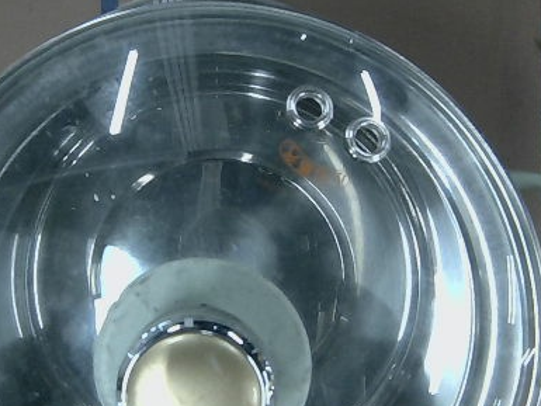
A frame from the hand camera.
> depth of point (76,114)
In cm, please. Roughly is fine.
about 26cm
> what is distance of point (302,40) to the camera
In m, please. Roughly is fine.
about 0.24m
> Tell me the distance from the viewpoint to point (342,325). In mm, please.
about 333mm
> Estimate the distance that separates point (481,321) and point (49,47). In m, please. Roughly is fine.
about 0.19m
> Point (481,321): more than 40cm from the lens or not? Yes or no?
no
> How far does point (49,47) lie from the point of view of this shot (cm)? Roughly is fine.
about 23cm
